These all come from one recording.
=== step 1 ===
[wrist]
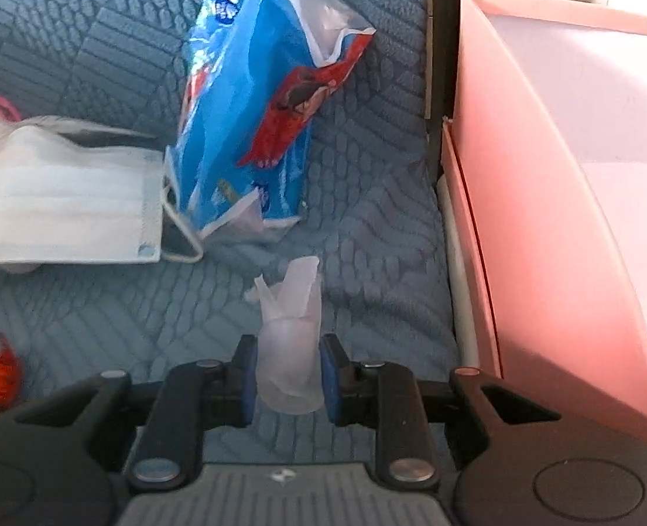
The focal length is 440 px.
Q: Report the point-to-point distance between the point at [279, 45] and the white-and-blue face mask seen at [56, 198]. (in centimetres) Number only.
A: 16.3
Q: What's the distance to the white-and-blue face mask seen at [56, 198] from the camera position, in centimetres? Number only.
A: 22.9
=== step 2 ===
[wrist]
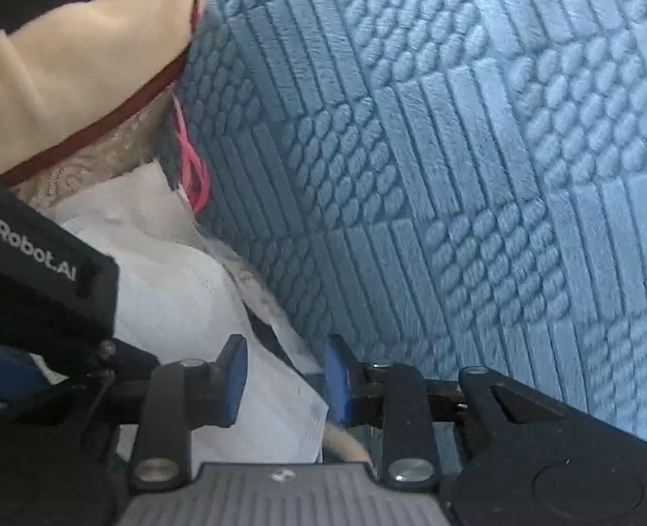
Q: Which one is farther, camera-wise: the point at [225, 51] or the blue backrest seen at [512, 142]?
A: point at [225, 51]
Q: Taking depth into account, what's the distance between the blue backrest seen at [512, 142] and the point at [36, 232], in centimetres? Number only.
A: 17.1
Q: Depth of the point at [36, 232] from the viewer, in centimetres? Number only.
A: 7.3
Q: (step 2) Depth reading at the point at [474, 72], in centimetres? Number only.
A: 16.4
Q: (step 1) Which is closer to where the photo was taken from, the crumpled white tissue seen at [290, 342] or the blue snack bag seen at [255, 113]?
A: crumpled white tissue
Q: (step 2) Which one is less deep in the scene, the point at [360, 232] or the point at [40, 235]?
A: point at [40, 235]
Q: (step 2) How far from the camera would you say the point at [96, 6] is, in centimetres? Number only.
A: 17.9
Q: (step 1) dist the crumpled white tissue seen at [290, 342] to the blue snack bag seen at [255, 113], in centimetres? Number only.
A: 13.5
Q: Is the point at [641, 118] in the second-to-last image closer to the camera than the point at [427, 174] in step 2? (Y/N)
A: N.
